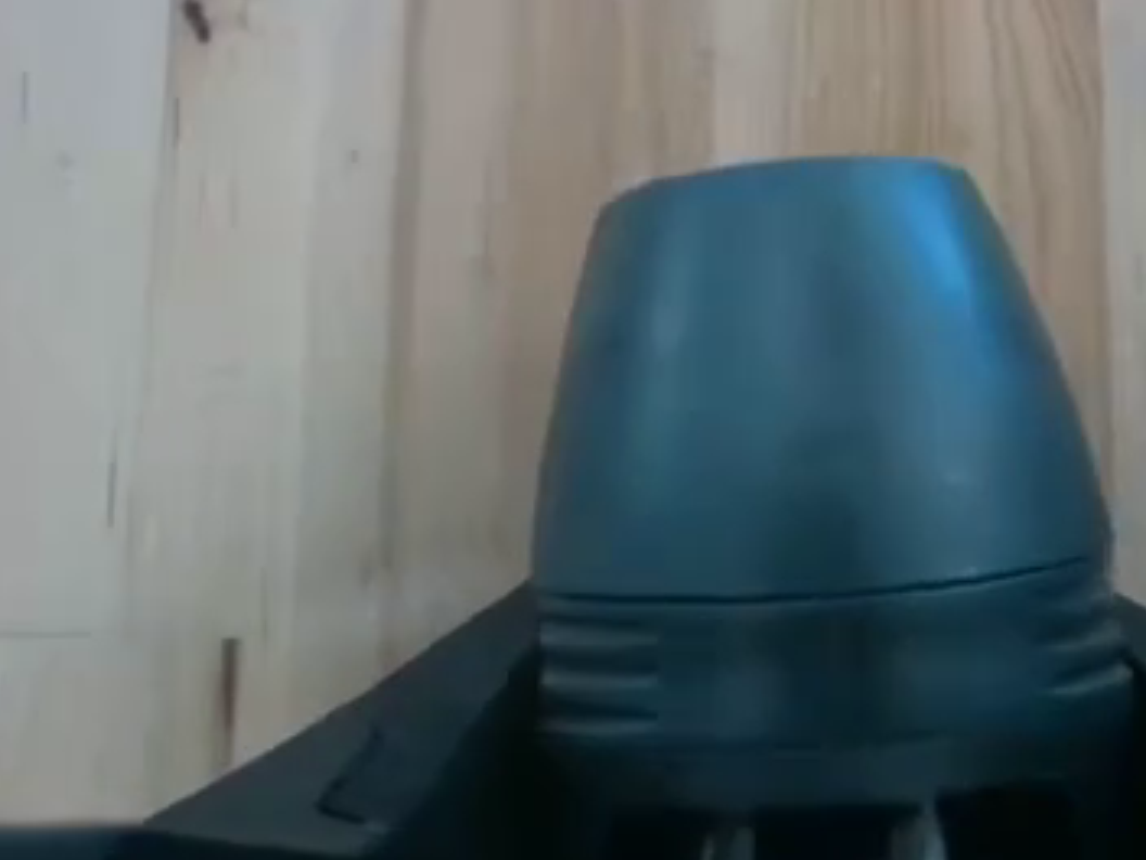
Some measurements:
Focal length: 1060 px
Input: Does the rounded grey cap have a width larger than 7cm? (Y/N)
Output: N
